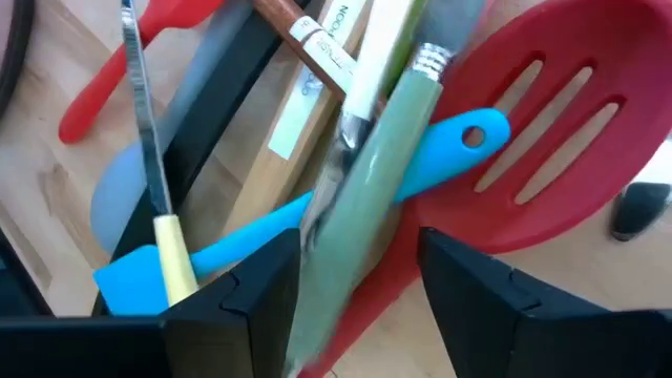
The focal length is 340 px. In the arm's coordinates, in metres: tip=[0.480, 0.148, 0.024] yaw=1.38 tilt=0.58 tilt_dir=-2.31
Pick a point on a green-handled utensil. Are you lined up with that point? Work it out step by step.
Green-handled utensil: pixel (362, 200)
Where the gripper would land: (367, 246)
Gap right in the picture: about 0.001 m
Gap up in the picture: about 0.015 m
Picture right, in the arm's axes = (cos(yaw), sin(yaw)) = (cos(1.38), sin(1.38)) = (0.190, 0.982)
Picture up, in the arm's axes = (-sin(yaw), cos(yaw)) = (-0.982, 0.190)
Move = gap right * picture right + gap up * picture up = 0.001 * (0.190, 0.982) + 0.015 * (-0.982, 0.190) = (-0.015, 0.004) m
Goal = tip + move = (0.480, 0.148) + (-0.015, 0.004) = (0.465, 0.152) m
Distance to move = sqrt((-0.015)^2 + 0.004^2) = 0.016 m
Lined up (within 0.02 m)? 0.016 < 0.02, so yes
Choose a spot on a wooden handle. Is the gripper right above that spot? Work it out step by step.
Wooden handle: pixel (306, 109)
Where the gripper would land: (367, 246)
Gap right in the picture: about -0.029 m
Gap up in the picture: about 0.046 m
Picture right, in the arm's axes = (cos(yaw), sin(yaw)) = (cos(1.38), sin(1.38)) = (0.190, 0.982)
Picture up, in the arm's axes = (-sin(yaw), cos(yaw)) = (-0.982, 0.190)
Move = gap right * picture right + gap up * picture up = -0.029 * (0.190, 0.982) + 0.046 * (-0.982, 0.190) = (-0.051, -0.020) m
Goal = tip + move = (0.480, 0.148) + (-0.051, -0.020) = (0.429, 0.128) m
Distance to move = sqrt((-0.051)^2 + (-0.020)^2) = 0.055 m
Lined up (within 0.02 m)? 0.055 >= 0.02, so no
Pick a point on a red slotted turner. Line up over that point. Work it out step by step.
Red slotted turner: pixel (567, 126)
Where the gripper would land: (367, 246)
Gap right in the picture: about 0.054 m
Gap up in the picture: about 0.037 m
Picture right, in the arm's axes = (cos(yaw), sin(yaw)) = (cos(1.38), sin(1.38)) = (0.190, 0.982)
Picture up, in the arm's axes = (-sin(yaw), cos(yaw)) = (-0.982, 0.190)
Move = gap right * picture right + gap up * picture up = 0.054 * (0.190, 0.982) + 0.037 * (-0.982, 0.190) = (-0.026, 0.060) m
Goal = tip + move = (0.480, 0.148) + (-0.026, 0.060) = (0.454, 0.208) m
Distance to move = sqrt((-0.026)^2 + 0.060^2) = 0.065 m
Lined up already (within 0.02 m)? 0.065 >= 0.02, so no
